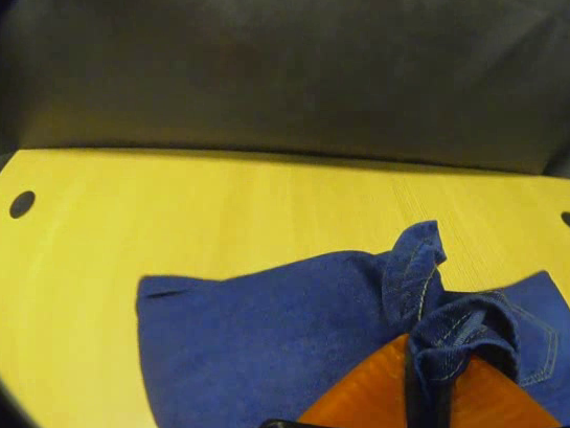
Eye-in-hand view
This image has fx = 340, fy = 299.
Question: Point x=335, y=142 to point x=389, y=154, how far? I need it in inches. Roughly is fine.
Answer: Somewhere around 3 in.

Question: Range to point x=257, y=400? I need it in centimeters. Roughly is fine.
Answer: Somewhere near 20 cm.

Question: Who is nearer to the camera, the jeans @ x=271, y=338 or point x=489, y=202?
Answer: The jeans @ x=271, y=338 is the nearer one.

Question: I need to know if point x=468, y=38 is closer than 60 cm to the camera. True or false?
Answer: True

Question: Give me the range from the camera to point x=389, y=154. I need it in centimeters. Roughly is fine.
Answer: About 48 cm.

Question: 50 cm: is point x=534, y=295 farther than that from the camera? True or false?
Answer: False

